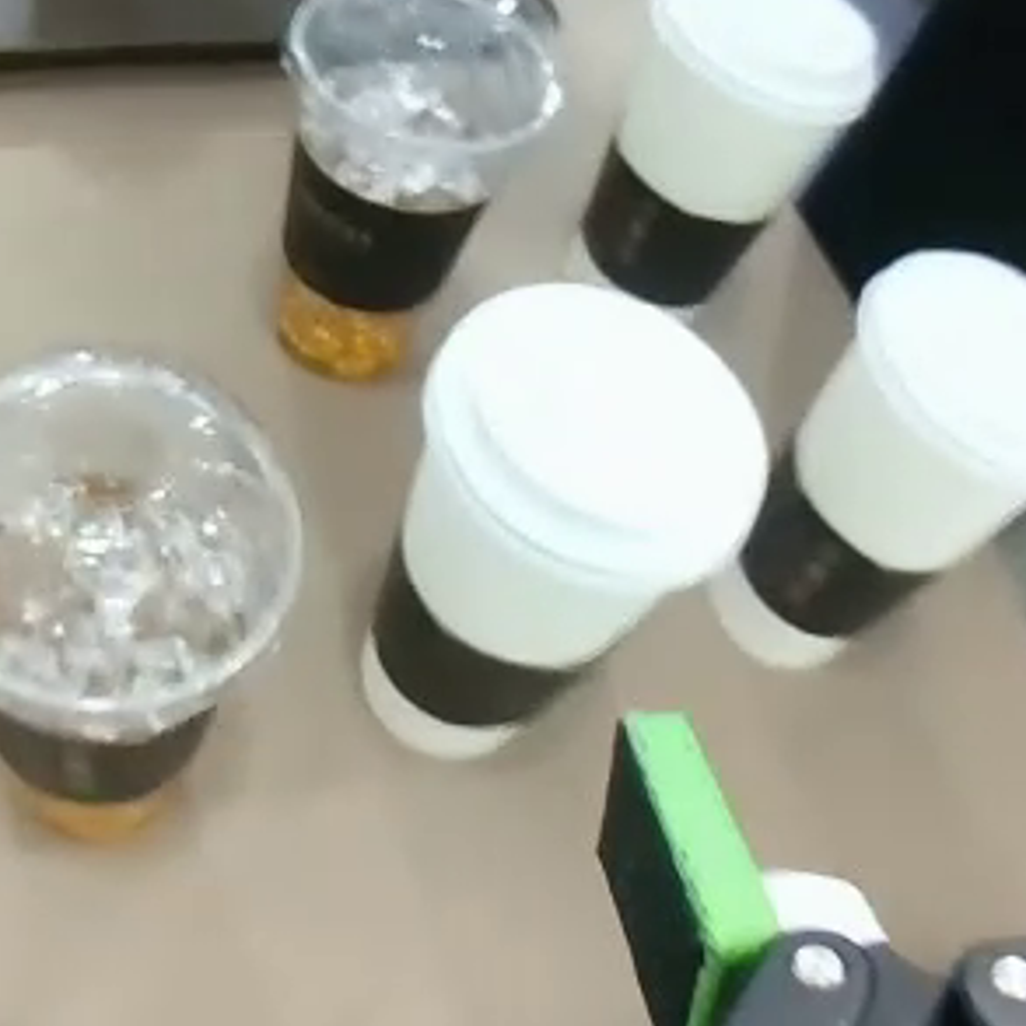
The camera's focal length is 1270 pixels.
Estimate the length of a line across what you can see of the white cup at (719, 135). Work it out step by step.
True size ~ 7.6 cm
Endpoints: (628, 107), (815, 165)
Size in pixels = sqrt((815 - 628)**2 + (165 - 107)**2) = 196 px
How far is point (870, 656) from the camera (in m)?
0.48
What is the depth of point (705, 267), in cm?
51.6
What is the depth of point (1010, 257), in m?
0.55
